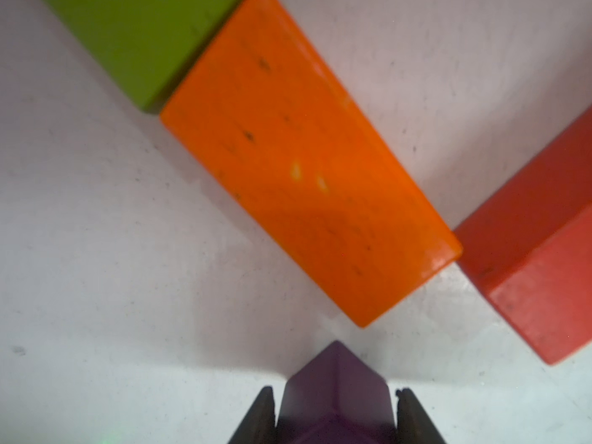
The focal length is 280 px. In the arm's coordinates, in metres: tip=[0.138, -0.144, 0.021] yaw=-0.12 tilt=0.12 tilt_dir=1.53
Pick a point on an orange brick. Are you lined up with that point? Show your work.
Orange brick: at (310, 169)
Where the gripper would land: (332, 403)
Gap right in the image: about -0.004 m
Gap up in the image: about 0.073 m
Image right, in the arm's axes = (cos(yaw), sin(yaw)) = (cos(-0.12), sin(-0.12)) = (0.993, -0.120)
Image up, in the arm's axes = (-sin(yaw), cos(yaw)) = (0.120, 0.993)
Move = gap right * image right + gap up * image up = -0.004 * (0.993, -0.120) + 0.073 * (0.120, 0.993) = (0.005, 0.073) m
Target = tip + move = (0.138, -0.144) + (0.005, 0.073) = (0.143, -0.071) m
Length of the move = sqrt(0.005^2 + 0.073^2) = 0.073 m
Lined up (within 0.02 m)? 0.073 >= 0.02, so no
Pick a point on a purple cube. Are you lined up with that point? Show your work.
Purple cube: at (335, 427)
Where the gripper would land: (332, 403)
Gap right in the image: about 0.001 m
Gap up in the image: about 0.006 m, ignoring height (the point only appears below the landing spot because of the viewpoint)
Image right, in the arm's axes = (cos(yaw), sin(yaw)) = (cos(-0.12), sin(-0.12)) = (0.993, -0.120)
Image up, in the arm's axes = (-sin(yaw), cos(yaw)) = (0.120, 0.993)
Move = gap right * image right + gap up * image up = 0.001 * (0.993, -0.120) + 0.006 * (0.120, 0.993) = (0.002, 0.006) m
Target = tip + move = (0.138, -0.144) + (0.002, 0.006) = (0.140, -0.138) m
Length of the move = sqrt(0.002^2 + 0.006^2) = 0.006 m
Lined up (within 0.02 m)? 0.006 < 0.02, so yes
